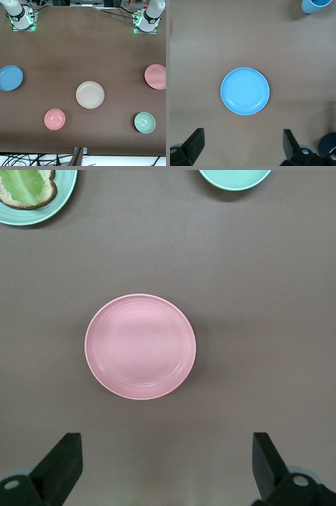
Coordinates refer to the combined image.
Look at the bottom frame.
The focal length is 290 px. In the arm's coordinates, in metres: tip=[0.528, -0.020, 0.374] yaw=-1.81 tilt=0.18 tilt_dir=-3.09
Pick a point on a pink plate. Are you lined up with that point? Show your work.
Pink plate: at (141, 346)
Where the gripper would land: (169, 311)
Offset right in the image ≈ -0.056 m
Offset up in the image ≈ -0.065 m
Image right, in the arm's axes = (cos(yaw), sin(yaw)) = (cos(-1.81), sin(-1.81)) = (-0.237, -0.972)
Image up, in the arm's axes = (-sin(yaw), cos(yaw)) = (0.972, -0.237)
Move = offset right * image right + offset up * image up = -0.056 * (-0.237, -0.972) + (-0.065) * (0.972, -0.237) = (-0.050, 0.070) m
New position = tip + move = (0.528, -0.020) + (-0.050, 0.070) = (0.478, 0.050) m
Distance to move = sqrt((-0.050)^2 + 0.070^2) = 0.086 m
Lined up (within 0.02 m)? 0.086 >= 0.02, so no
